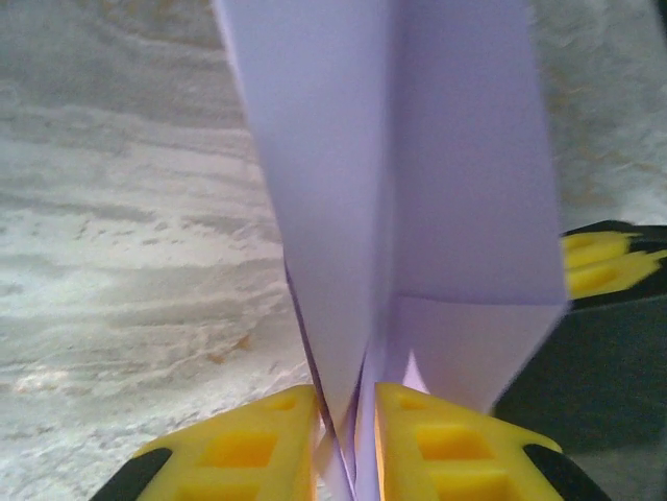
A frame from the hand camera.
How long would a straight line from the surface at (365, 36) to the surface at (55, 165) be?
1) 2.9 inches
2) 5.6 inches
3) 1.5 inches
1
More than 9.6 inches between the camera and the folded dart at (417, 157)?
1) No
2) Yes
1
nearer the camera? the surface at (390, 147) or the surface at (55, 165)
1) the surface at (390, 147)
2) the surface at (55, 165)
2
